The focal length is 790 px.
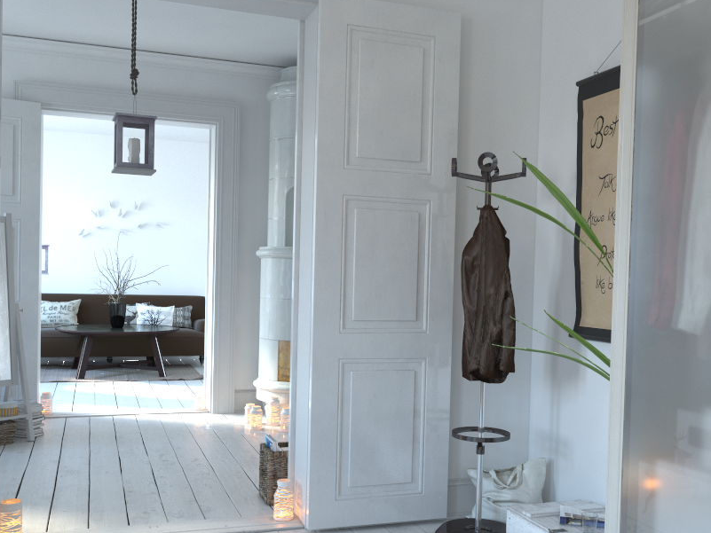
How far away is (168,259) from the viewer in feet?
33.3

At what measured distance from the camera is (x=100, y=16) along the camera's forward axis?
5336mm

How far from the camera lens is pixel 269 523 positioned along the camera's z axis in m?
3.50

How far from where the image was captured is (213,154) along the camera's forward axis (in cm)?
644

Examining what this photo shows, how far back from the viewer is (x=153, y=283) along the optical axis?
33.1ft

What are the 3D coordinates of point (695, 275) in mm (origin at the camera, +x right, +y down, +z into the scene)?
(1806, 47, 4139)

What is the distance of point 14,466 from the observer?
4.48 metres

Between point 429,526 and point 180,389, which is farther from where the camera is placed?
point 180,389

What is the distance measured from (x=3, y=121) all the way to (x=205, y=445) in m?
2.79

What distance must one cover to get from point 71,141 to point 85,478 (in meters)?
6.46

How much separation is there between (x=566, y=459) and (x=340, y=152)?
1.71 m

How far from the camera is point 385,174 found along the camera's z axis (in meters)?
3.51

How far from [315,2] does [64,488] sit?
8.93 ft

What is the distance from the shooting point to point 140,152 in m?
4.58

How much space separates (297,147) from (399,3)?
2.61 feet

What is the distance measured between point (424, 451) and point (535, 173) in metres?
1.62

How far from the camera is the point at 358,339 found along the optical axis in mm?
3467

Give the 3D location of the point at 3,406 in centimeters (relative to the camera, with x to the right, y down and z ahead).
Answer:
(-225, 90, 505)

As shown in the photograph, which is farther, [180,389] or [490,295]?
[180,389]

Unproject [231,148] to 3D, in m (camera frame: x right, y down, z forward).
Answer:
(-0.99, -0.94, 6.37)

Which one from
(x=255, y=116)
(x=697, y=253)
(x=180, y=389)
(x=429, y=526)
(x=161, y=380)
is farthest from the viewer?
(x=161, y=380)

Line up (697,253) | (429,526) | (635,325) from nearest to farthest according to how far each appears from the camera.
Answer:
(429,526), (697,253), (635,325)

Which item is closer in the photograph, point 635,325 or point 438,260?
point 438,260
